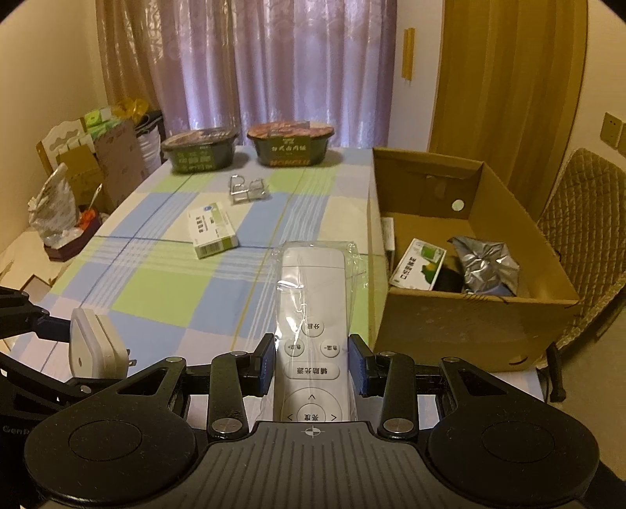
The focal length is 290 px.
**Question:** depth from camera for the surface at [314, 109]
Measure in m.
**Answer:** 1.460 metres

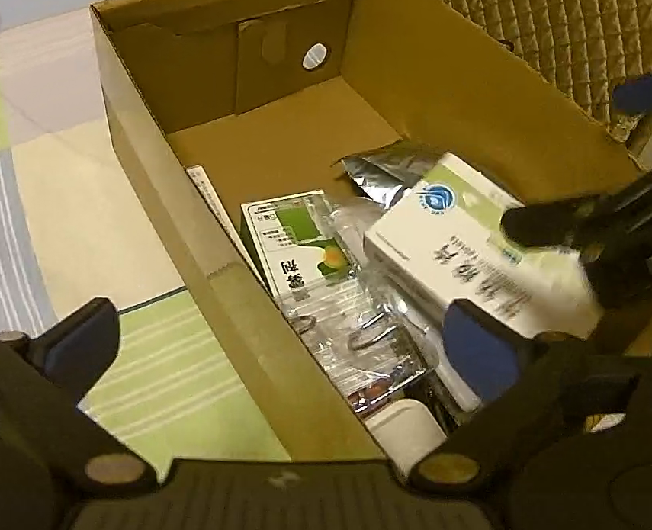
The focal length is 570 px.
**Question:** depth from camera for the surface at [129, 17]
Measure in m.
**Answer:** 0.312 metres

